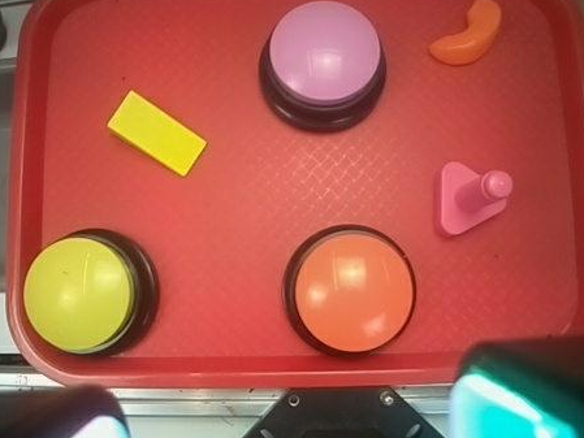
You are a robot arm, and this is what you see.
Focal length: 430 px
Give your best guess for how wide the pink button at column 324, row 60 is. 74mm
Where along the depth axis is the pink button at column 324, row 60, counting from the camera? 272mm
